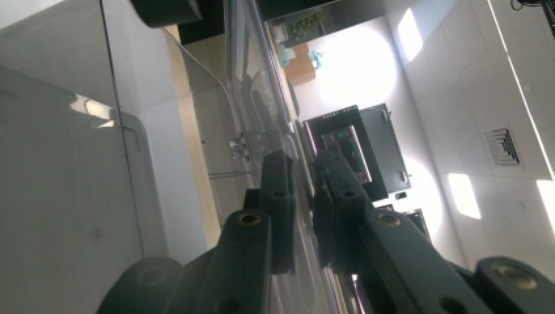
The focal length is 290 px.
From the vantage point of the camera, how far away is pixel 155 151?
0.305m

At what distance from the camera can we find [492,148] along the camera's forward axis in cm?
272.1

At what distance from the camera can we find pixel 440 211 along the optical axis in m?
3.843

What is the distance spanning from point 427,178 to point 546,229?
59.84 inches

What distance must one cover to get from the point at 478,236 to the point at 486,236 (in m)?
0.160

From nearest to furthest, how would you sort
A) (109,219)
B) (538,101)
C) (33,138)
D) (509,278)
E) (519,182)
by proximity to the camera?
(509,278) → (33,138) → (109,219) → (538,101) → (519,182)

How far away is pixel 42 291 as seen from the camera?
6.37 inches

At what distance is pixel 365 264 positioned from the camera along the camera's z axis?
0.073 meters

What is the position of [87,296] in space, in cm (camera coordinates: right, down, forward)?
(-12.6, 9.3, 18.7)

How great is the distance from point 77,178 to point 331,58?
4.133 m

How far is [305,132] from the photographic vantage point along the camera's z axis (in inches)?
72.10

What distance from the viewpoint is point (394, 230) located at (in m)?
0.066

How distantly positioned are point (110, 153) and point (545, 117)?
9.172ft

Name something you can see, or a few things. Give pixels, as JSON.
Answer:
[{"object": "lid", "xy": [255, 98]}]

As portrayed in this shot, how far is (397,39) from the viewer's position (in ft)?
12.835

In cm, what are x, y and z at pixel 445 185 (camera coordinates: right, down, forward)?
(226.2, 38.7, 379.2)

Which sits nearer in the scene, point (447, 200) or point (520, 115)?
point (520, 115)

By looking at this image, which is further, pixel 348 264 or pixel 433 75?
pixel 433 75
